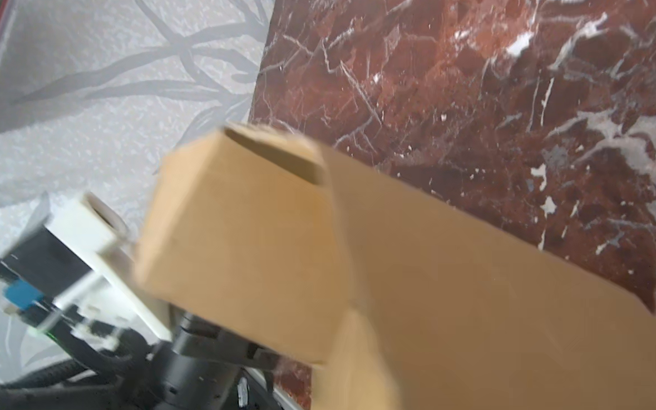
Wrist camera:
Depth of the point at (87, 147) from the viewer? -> 69.1 cm, roughly.
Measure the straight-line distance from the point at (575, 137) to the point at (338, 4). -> 40.3 cm or so.
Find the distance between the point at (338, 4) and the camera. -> The point at (338, 4) sits about 53.3 cm away.
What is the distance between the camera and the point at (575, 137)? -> I'd say 22.1 cm.
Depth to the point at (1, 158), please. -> 64.0 cm, roughly.
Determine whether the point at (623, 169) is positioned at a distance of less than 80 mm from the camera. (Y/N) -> N.
